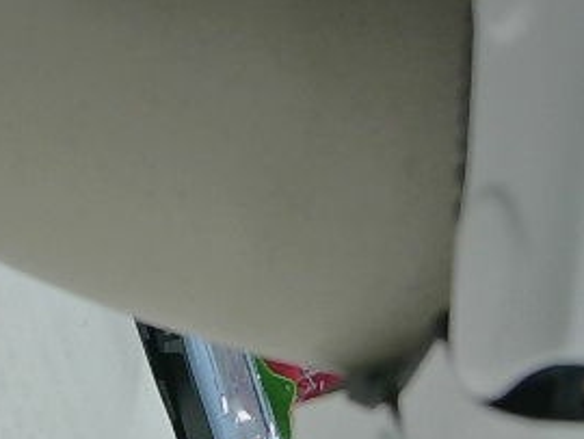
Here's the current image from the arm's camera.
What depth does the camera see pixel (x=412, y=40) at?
101mm
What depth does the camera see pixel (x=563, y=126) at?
77mm
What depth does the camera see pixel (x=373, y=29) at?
103mm
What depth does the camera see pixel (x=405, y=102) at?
102mm
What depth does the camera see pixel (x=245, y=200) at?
109mm
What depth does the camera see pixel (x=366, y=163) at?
103mm
